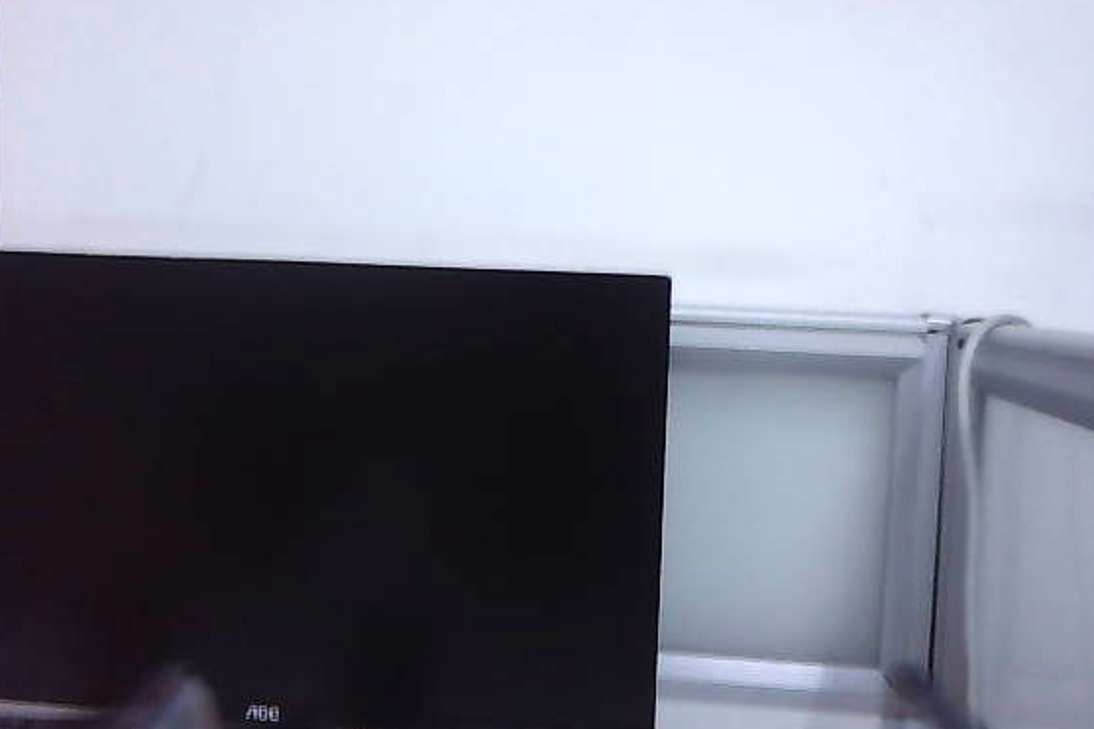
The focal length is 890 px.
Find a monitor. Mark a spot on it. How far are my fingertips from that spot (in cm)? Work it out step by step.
Where the fingertips would meet: pixel (546, 679), depth ≈ 9.6 cm
Monitor: pixel (358, 492), depth ≈ 60.6 cm
Forward = object depth − fingertip depth = 60.6 − 9.6 = 51.0 cm
Right of the fingertips ≈ -17.5 cm
Down from the fingertips ≈ 7.2 cm
Total distance = √(forward² + right² + down²) = √(51.0² + (-17.5)² + 7.2²) = 54.4 cm
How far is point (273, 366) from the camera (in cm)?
60.7
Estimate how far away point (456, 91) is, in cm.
73.2
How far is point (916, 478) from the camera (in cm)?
69.5
